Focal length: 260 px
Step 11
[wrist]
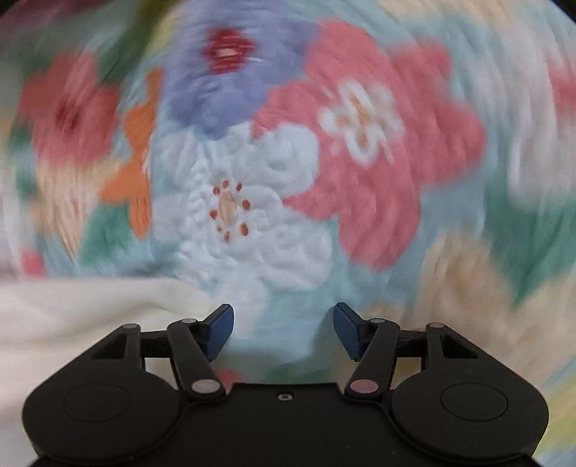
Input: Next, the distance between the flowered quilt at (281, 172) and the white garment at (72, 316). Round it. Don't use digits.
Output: twenty-two centimetres
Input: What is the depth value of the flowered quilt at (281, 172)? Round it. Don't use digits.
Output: eighteen centimetres
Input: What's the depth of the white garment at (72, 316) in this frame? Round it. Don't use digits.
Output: seventeen centimetres
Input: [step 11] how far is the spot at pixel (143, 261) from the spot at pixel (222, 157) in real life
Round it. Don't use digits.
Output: thirteen centimetres
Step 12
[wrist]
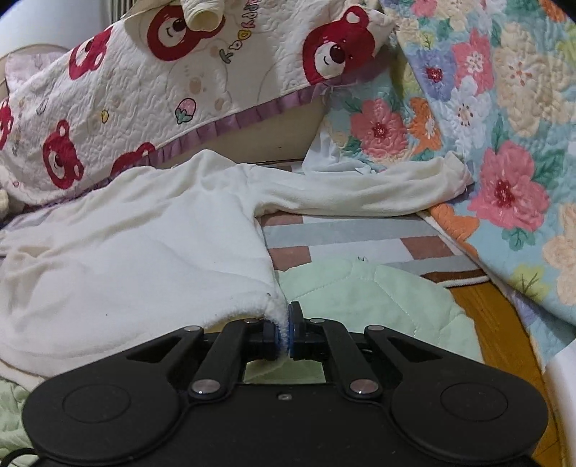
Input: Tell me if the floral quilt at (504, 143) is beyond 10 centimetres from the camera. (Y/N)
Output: Y
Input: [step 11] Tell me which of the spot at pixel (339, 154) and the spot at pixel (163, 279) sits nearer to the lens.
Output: the spot at pixel (339, 154)
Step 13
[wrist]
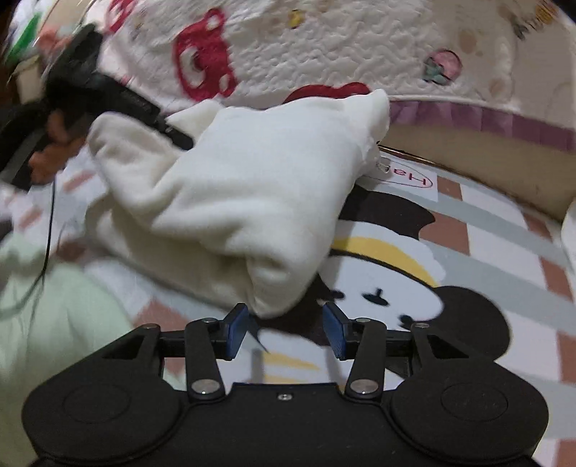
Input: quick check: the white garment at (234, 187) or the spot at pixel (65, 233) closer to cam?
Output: the white garment at (234, 187)
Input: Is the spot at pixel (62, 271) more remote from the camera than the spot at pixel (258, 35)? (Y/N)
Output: N
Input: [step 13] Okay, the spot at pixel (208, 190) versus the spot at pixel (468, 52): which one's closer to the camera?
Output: the spot at pixel (208, 190)
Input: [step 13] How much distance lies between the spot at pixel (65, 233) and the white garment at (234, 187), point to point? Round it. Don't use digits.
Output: thirty-six centimetres
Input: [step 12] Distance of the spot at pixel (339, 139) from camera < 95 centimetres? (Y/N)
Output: Y
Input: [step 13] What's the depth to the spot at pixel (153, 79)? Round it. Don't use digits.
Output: sixty-two centimetres
